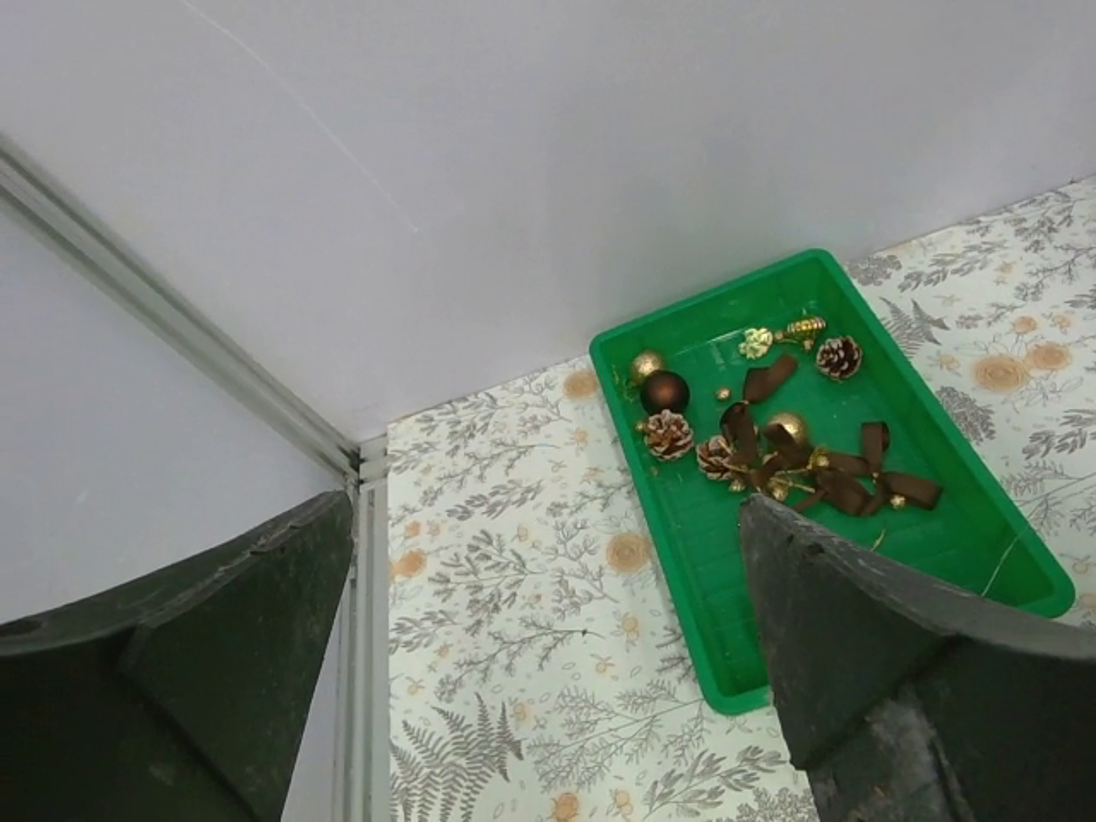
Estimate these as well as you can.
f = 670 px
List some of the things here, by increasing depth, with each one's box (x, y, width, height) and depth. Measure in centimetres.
- green plastic tray: [591, 250, 483, 464], 49.7 cm
- brown ribbon bow: [861, 421, 81, 94], 56.2 cm
- small gold ornament: [765, 411, 45, 36], 57.4 cm
- pine cone: [697, 435, 39, 46], 58.4 cm
- brown ribbon bow: [719, 354, 79, 110], 58.9 cm
- pine cone: [817, 336, 46, 44], 59.8 cm
- pine cone: [644, 409, 50, 52], 61.0 cm
- brown ball ornament: [640, 370, 50, 44], 63.4 cm
- small gold ornament: [630, 349, 36, 36], 66.5 cm

